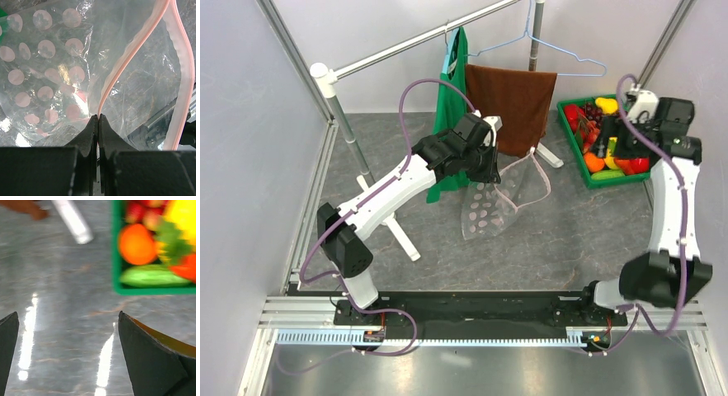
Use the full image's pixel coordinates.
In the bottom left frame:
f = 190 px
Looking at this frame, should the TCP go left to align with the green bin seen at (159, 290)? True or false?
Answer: false
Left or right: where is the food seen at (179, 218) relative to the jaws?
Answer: Right, I think.
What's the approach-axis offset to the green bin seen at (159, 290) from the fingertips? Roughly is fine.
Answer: I'd say 13 cm.
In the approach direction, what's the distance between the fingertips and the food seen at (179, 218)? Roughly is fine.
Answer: 19 cm forward.
